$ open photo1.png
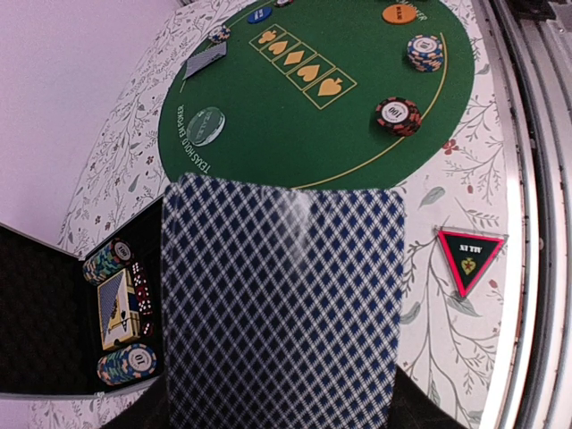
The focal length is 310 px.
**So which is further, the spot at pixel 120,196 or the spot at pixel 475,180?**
spot at pixel 120,196

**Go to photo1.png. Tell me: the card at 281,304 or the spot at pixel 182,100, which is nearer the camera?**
card at 281,304

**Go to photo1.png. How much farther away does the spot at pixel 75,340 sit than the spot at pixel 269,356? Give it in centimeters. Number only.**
24.1

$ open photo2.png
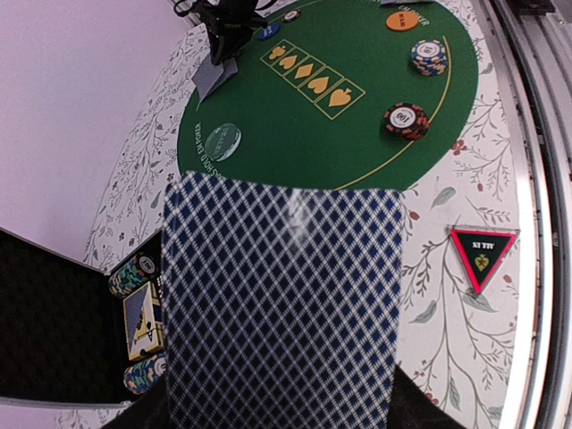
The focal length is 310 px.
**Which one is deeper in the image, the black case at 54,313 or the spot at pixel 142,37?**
spot at pixel 142,37

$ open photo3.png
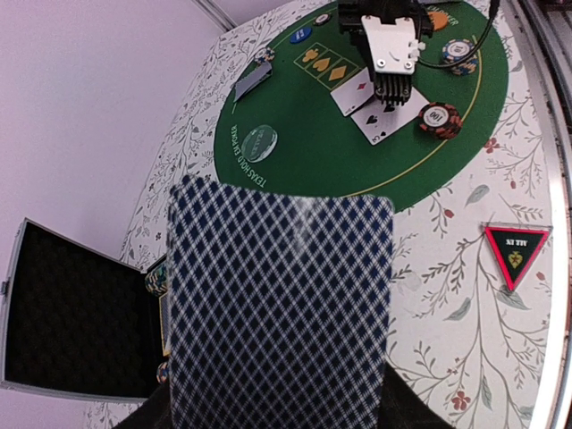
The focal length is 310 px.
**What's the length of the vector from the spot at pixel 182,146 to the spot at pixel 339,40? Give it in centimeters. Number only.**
36.8

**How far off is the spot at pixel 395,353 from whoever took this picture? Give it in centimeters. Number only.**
23.4

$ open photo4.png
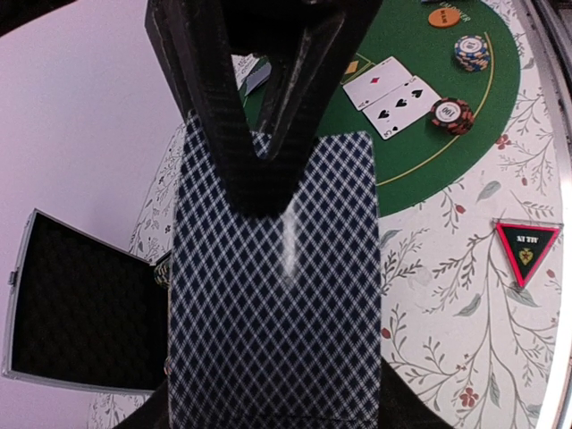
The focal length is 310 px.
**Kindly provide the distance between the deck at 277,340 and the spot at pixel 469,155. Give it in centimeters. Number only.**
28.0

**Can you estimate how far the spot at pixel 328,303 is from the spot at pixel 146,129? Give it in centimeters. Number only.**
66.7

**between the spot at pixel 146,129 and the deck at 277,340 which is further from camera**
spot at pixel 146,129

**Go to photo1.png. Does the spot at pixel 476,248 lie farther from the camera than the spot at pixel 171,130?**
No.

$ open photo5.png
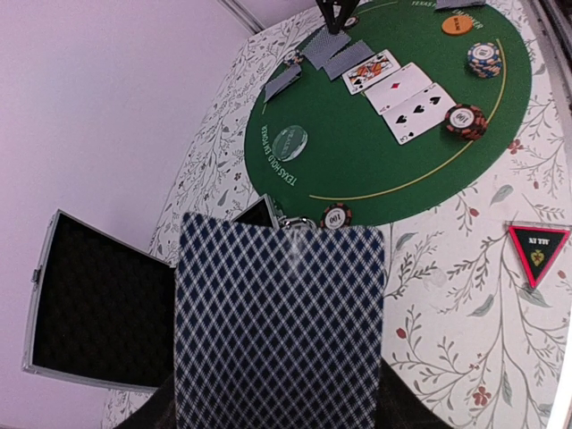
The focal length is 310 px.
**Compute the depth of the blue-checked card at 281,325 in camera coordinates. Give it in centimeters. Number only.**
7.1

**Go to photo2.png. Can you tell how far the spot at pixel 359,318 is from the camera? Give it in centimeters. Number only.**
6.8

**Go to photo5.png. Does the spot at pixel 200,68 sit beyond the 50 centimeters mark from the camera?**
Yes.

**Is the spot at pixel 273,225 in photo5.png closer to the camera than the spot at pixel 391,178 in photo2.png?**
No.

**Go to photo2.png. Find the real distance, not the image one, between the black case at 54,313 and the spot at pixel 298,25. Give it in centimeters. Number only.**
57.8

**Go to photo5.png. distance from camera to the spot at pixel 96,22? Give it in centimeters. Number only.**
48.7

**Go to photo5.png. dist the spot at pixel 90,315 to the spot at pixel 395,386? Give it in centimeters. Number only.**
35.5

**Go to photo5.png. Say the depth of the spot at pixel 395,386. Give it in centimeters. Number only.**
6.7

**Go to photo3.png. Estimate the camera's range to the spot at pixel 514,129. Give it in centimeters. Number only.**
23.9

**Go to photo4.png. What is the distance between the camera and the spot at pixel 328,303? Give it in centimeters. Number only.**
7.1

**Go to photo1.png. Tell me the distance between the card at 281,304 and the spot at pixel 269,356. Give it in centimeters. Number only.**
1.3

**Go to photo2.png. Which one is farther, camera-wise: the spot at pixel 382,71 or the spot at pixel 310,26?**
spot at pixel 310,26

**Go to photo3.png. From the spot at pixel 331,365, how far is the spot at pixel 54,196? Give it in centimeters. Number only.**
61.1

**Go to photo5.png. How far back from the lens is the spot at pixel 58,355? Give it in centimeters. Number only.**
23.0

